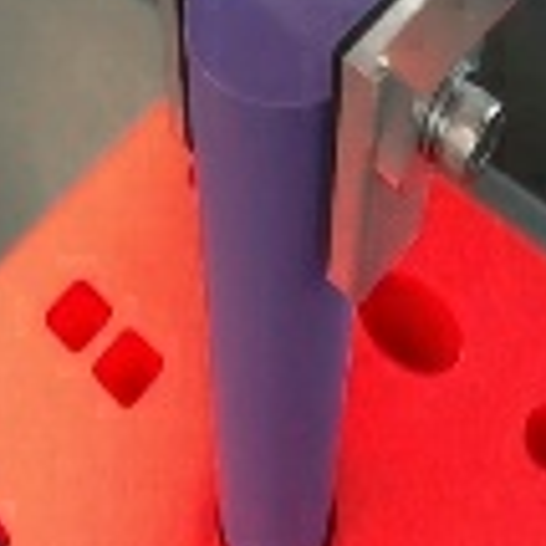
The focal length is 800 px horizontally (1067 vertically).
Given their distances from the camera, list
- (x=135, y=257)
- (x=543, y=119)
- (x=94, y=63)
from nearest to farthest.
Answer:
(x=135, y=257)
(x=543, y=119)
(x=94, y=63)

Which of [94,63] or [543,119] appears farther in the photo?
[94,63]

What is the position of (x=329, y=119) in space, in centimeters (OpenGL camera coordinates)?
(0.9, 1.8, -12.5)

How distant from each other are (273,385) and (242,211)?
3.8cm

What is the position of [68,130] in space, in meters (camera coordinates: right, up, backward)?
(-0.099, 0.052, -0.386)

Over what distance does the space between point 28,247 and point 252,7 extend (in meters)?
0.173

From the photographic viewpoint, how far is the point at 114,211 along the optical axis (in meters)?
0.288

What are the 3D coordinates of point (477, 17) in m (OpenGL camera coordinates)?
(0.030, 0.028, -0.119)

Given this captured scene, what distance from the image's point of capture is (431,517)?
23.2 centimetres

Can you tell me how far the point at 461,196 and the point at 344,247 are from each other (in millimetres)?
168

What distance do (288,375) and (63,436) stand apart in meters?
0.110

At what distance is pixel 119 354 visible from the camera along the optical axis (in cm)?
26.6

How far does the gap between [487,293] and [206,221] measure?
15.0cm

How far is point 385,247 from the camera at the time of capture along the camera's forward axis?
0.134 m

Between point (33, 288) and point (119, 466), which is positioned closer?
point (119, 466)

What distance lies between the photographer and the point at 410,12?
119mm

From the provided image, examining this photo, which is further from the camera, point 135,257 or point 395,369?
point 135,257

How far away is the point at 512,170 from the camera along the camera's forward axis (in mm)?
358

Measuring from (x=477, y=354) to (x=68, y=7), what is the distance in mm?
275

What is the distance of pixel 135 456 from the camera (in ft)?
0.794

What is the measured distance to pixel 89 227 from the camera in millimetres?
285

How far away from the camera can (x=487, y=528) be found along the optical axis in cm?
23.1

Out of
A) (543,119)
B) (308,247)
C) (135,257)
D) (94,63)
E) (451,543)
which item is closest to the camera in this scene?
(308,247)
